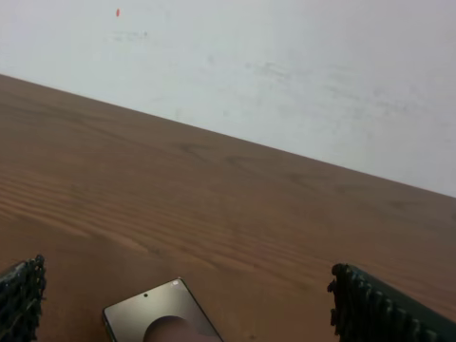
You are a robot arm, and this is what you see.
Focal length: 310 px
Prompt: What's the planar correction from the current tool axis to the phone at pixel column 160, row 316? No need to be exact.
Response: left by 3 centimeters, down by 14 centimeters

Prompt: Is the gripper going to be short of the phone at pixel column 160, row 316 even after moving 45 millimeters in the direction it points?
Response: yes

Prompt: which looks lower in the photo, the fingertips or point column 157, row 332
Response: point column 157, row 332

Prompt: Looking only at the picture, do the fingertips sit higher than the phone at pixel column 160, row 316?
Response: yes

